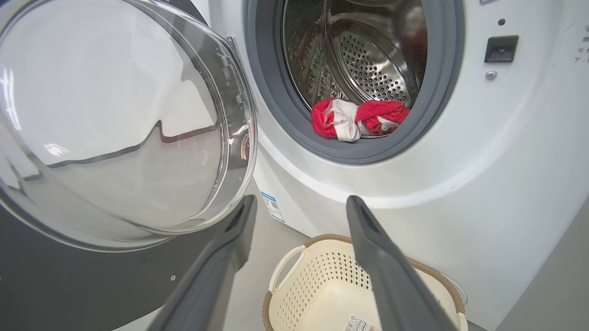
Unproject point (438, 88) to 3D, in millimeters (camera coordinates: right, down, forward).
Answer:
(156, -105, 240)

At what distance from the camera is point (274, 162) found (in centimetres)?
53.2

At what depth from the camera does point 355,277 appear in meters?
0.515

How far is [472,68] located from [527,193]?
0.462ft

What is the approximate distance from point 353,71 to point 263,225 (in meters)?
0.565

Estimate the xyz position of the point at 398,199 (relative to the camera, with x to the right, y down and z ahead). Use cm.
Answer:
(16.6, 2.3, 36.0)

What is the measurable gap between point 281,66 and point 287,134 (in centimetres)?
13.6

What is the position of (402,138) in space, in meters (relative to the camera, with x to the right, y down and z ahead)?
(0.146, -0.063, 0.301)

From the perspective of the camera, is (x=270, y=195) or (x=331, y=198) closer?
(x=331, y=198)

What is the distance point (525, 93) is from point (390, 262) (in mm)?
238

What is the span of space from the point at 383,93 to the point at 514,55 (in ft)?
1.533

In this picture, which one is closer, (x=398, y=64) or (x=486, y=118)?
(x=486, y=118)

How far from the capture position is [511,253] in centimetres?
27.1

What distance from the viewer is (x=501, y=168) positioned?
227 millimetres

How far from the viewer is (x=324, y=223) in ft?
1.781

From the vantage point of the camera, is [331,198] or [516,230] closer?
[516,230]

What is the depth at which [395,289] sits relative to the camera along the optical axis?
0.063m

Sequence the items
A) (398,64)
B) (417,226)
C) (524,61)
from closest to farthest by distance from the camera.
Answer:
(524,61) < (417,226) < (398,64)

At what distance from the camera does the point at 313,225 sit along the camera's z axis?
587mm

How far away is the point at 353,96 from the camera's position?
662mm

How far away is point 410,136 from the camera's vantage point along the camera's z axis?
11.56 inches

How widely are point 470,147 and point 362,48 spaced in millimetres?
507

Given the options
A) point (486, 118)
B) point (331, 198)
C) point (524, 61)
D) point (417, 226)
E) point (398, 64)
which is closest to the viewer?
point (524, 61)
